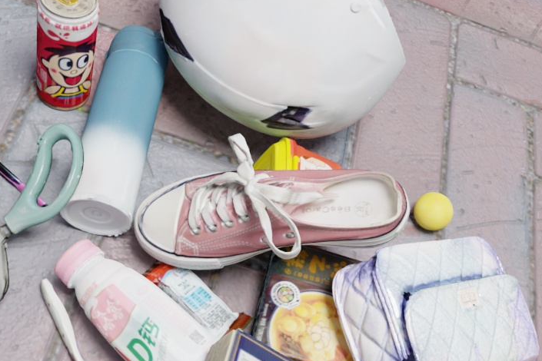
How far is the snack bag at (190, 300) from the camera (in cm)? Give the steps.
Edge pixels: (155, 263), (241, 329)
Real size across the view ≈ 9.6 cm
Size in the image = sqrt((241 - 155)^2 + (329 - 263)^2) = 108 px
Focal length ≈ 710 px
Distance = focal length * real size / size in the image = 710 * 9.6 / 108 = 63.1 cm
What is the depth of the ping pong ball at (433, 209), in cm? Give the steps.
Edge pixels: (412, 211), (453, 211)
Real size across the view ≈ 4.4 cm
Size in the image = 453 - 412 = 41 px
Distance = focal length * real size / size in the image = 710 * 4.4 / 41 = 76.2 cm
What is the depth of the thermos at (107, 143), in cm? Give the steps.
Edge pixels: (148, 28), (92, 234)
Real size across the view ≈ 20.5 cm
Size in the image = sqrt((148 - 92)^2 + (234 - 28)^2) = 213 px
Distance = focal length * real size / size in the image = 710 * 20.5 / 213 = 68.3 cm
